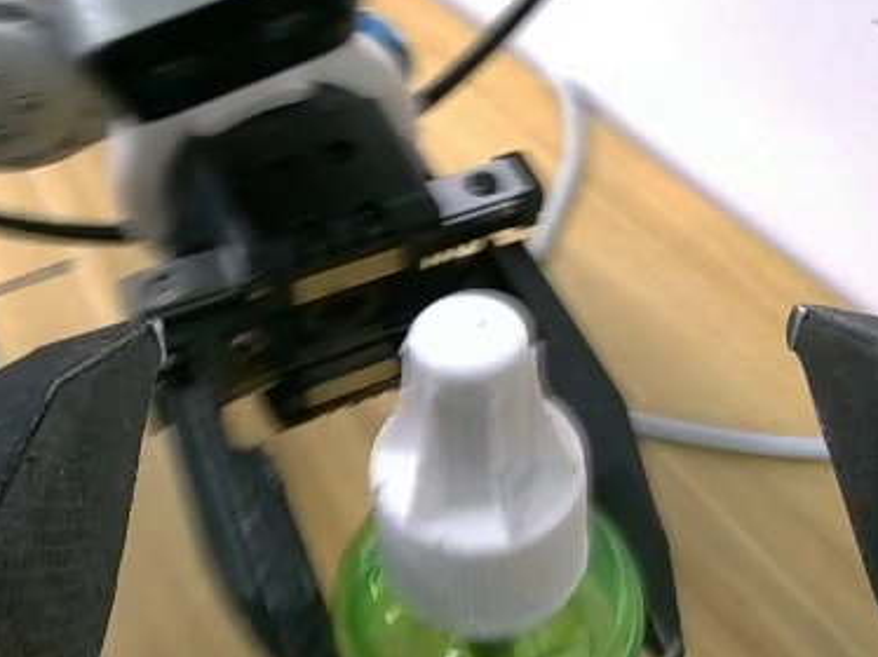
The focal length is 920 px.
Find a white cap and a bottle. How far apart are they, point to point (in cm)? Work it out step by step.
White cap: at (477, 461), depth ≈ 10.3 cm
Bottle: at (487, 594), depth ≈ 10.9 cm
Difference in the image plane ≈ 1.7 cm
Depth difference = 10.9 − 10.3 = 0.6 cm
Straight-line distance = √(difference in the image plane² + depth difference²) = √(1.7² + 0.6²) = 1.8 cm
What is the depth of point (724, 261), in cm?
38.1
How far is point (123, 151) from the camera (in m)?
0.169
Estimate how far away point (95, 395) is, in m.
0.085
